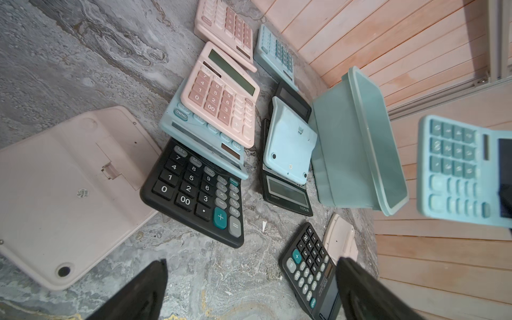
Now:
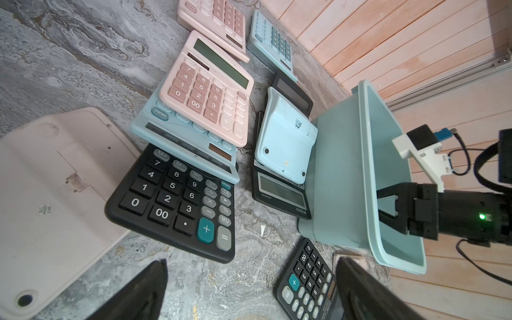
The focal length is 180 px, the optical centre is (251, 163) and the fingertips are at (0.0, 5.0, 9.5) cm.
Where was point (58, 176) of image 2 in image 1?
[95, 164]
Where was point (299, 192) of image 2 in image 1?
[301, 192]
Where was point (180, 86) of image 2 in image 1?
[198, 91]
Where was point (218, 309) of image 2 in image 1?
[224, 295]
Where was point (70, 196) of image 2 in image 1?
[104, 183]
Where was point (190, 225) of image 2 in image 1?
[208, 212]
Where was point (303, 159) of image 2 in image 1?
[305, 162]
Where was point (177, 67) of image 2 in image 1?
[195, 74]
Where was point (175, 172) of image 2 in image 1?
[192, 167]
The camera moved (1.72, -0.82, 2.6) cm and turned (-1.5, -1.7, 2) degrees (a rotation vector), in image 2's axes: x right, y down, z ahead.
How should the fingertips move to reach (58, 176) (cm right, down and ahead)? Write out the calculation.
Match in image 1: (95, 164)
Lens distortion: small
Without the rotation = (95, 164) rotated by (1.5, 1.7, -2) degrees = (104, 165)
Disparity in x = 104 - 58 = 46 px
Pixels from centre = 104 - 251 = -147 px
Depth = (focal length * move right - pixels from centre * move ahead) / disparity = (180 * 1.72 - (-147) * 2.6) / 46 = (309.6 - (-382.2)) / 46 = 691.8 / 46 = 15.0 cm
Right of the camera = (x - centre x) * depth / focal length = (58 - 251) * 15.0 / 180 = -16.1 cm
Down from the camera = (y - centre y) * depth / focal length = (176 - 163) * 15.0 / 180 = 1.1 cm
From the fingertips = (right, down, depth) - fingertips = (-16.1, 1.1, 15.0) - (0.0, 5.0, 9.5) = (-16.1, -3.9, 5.5) cm
Would closing now pinch that exact spot? no
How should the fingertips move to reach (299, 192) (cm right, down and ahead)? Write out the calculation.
Match in image 1: (301, 192)
Lens distortion: small
Without the rotation = (301, 192) rotated by (1.5, 1.7, -2) degrees = (308, 186)
Disparity in x = 308 - 299 = 9 px, too small to triangulate
Depth ~ 33.0 cm
Right of the camera ~ 8.8 cm
Down from the camera ~ 5.0 cm
From the fingertips = (right, down, depth) - fingertips = (8.8, 5.0, 33.0) - (0.0, 5.0, 9.5) = (8.8, 0.0, 23.5) cm
Would closing now pinch that exact spot? no
